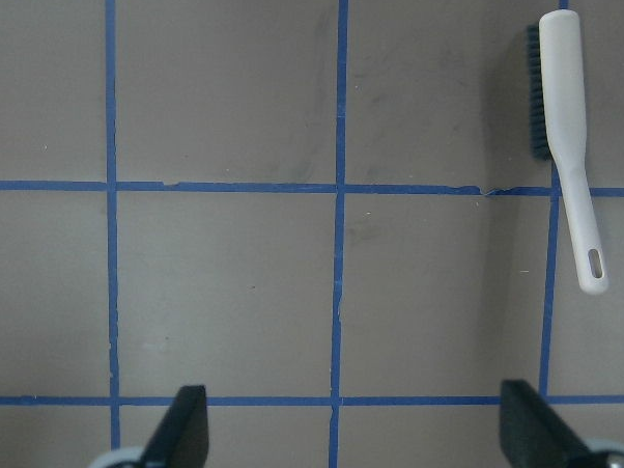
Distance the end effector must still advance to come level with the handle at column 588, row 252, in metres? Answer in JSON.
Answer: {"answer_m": 0.297}
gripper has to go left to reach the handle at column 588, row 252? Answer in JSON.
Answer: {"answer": false}
